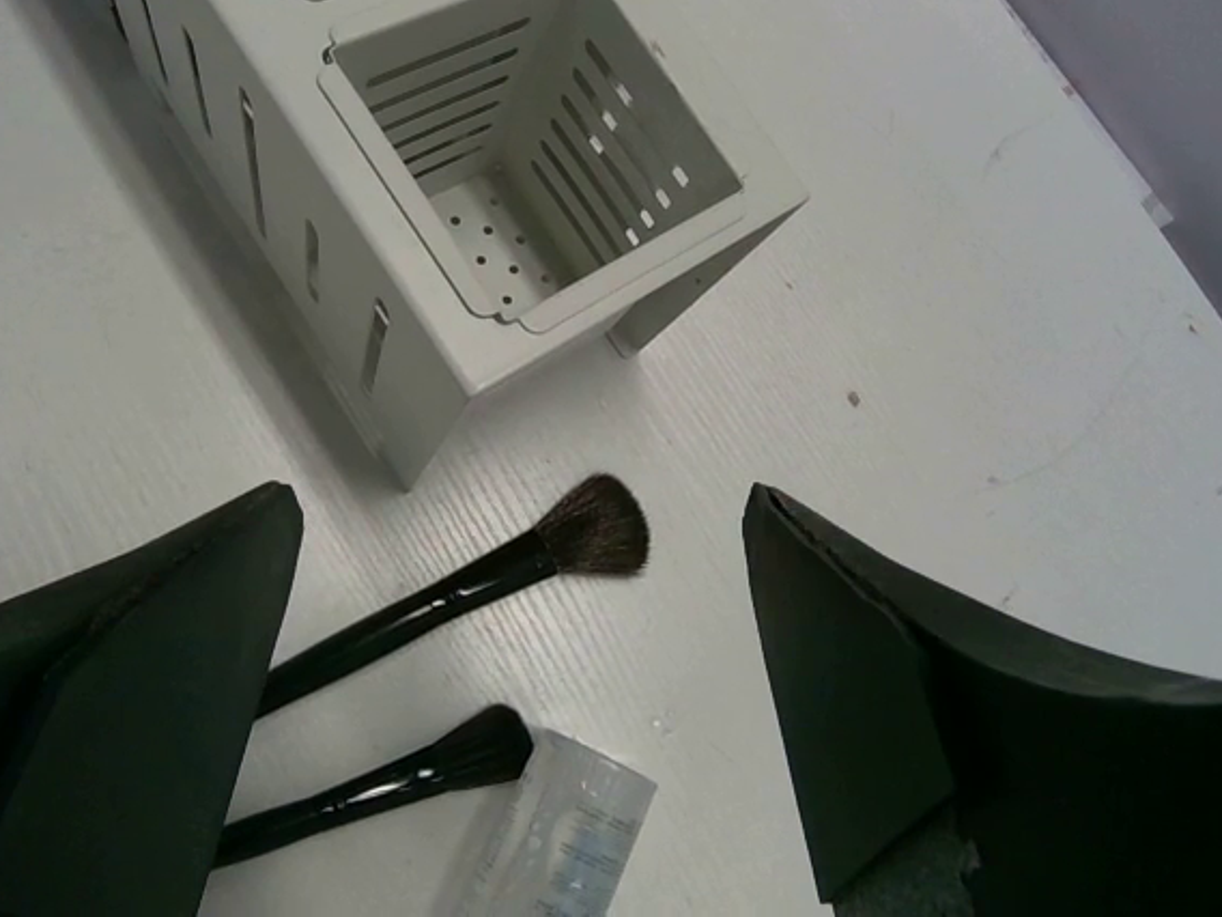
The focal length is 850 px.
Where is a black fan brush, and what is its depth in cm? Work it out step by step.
Location: (480, 754)
Edges: (231, 864), (528, 732)
Span in pixels = sqrt((528 - 231)**2 + (864 - 732)**2) = 325 px
Actual span ~ 9.9 cm
Distance from the camera = focal length * actual span / span in pixels = 850 * 9.9 / 325 = 25.9 cm
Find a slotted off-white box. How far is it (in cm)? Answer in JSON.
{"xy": [485, 158], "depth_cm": 29.9}
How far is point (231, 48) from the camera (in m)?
0.19
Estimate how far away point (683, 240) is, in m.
0.20
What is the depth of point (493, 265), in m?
0.30
